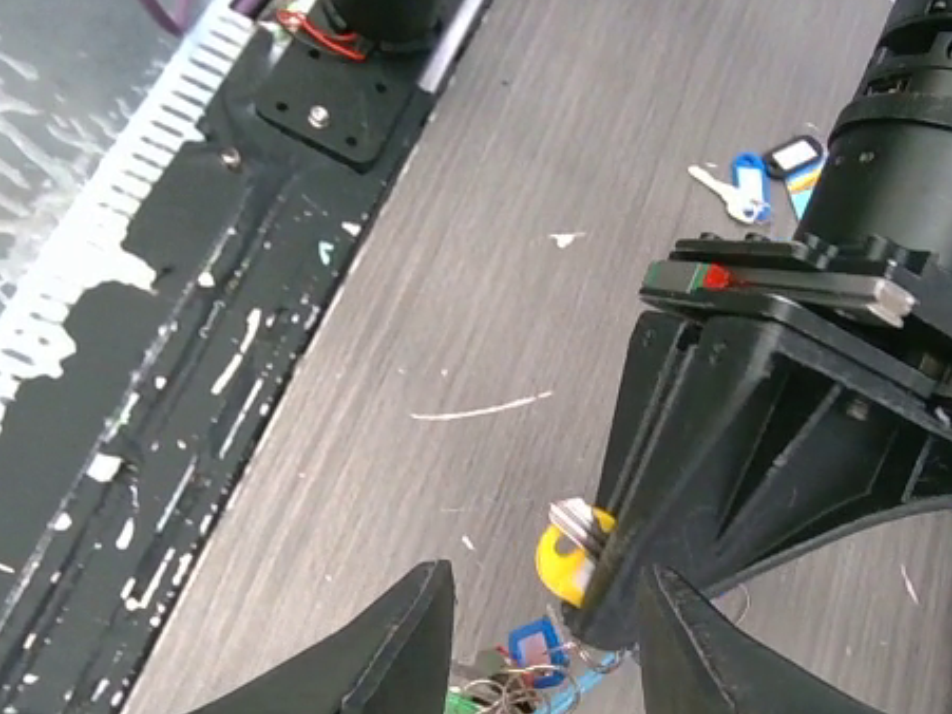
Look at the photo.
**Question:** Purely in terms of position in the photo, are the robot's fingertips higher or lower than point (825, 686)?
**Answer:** Higher.

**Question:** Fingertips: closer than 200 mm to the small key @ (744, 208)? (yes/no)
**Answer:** No.

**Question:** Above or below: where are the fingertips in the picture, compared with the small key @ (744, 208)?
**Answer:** Below.

